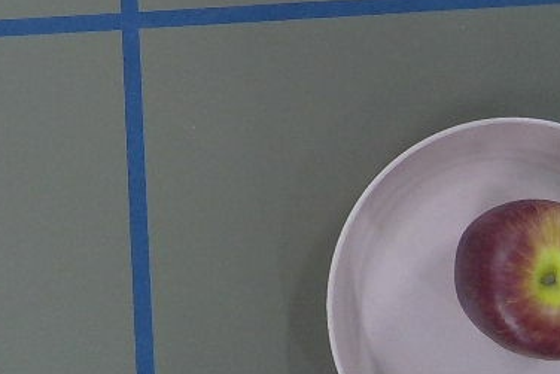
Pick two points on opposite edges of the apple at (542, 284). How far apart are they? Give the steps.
Actual size ≈ 7.2 cm
Edge pixels: (542, 200), (542, 358)
Size in pixels = 358 − 200 = 158 px
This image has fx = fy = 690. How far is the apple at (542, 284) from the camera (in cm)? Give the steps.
Depth = focal length × actual size / size in pixels = 690 × 7.2 / 158 = 31.4 cm
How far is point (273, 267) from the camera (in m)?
0.39
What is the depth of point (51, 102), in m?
0.40
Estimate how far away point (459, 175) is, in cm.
38.7
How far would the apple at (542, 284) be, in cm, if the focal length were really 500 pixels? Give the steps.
Depth = focal length × actual size / size in pixels = 500 × 7.2 / 158 = 22.8 cm
